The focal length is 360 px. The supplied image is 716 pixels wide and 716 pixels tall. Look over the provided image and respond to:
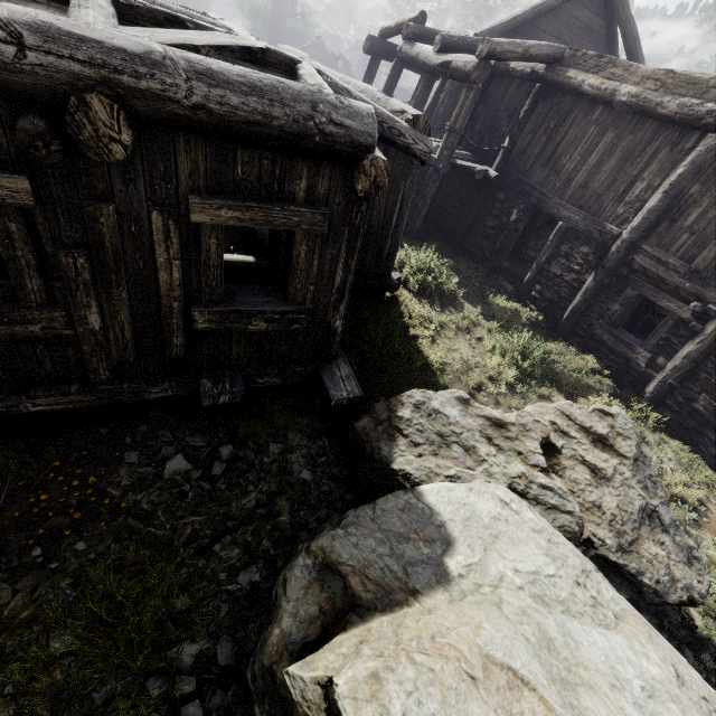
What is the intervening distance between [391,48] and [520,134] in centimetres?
699

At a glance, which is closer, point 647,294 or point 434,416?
point 434,416

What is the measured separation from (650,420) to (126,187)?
31.1 ft

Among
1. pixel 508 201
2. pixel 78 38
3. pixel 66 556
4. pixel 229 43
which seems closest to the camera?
pixel 78 38

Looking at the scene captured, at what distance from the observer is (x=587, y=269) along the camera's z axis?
28.7 feet

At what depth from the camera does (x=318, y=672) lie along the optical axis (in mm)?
1886

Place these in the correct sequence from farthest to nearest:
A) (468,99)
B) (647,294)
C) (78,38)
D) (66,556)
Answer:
(468,99) → (647,294) → (66,556) → (78,38)

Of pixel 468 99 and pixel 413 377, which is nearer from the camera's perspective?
pixel 413 377

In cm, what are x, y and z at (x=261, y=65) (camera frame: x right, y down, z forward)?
(-120, -362, 443)

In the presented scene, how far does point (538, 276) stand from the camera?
9898 millimetres

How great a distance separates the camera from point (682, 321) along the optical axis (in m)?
7.16

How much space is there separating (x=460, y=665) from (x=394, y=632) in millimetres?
485

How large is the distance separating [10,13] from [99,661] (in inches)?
167

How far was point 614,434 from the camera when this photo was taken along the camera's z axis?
445 centimetres

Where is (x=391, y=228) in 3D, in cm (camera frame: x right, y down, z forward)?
(64, -251, 695)

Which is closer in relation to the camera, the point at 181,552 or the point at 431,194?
the point at 181,552

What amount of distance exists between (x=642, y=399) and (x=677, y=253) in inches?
121

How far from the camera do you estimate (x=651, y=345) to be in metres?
7.61

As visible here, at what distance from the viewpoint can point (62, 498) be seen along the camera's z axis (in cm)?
338

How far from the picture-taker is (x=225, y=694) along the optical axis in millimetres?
2719

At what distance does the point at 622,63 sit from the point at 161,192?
34.9 feet

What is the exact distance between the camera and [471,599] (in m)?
2.57

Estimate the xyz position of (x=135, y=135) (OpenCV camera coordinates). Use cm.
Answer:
(-169, -169, 272)
